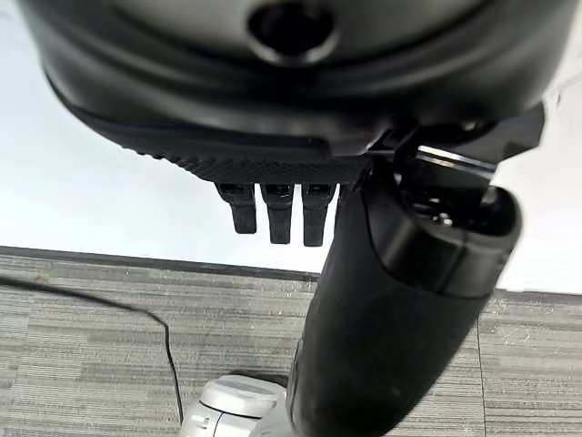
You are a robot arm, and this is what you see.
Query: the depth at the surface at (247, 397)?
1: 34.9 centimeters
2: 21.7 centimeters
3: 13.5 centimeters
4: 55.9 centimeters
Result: 4
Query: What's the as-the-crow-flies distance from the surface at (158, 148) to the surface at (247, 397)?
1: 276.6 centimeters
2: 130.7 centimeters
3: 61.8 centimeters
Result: 3
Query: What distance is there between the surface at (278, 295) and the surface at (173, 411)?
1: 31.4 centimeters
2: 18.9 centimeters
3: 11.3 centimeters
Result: 1
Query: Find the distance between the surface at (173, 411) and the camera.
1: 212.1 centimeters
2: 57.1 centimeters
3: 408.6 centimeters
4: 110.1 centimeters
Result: 2
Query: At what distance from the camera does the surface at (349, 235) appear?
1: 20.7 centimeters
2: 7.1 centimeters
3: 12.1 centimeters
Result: 2
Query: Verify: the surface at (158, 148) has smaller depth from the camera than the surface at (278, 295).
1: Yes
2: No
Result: 1
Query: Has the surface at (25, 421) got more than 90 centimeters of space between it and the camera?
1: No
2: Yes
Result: 1
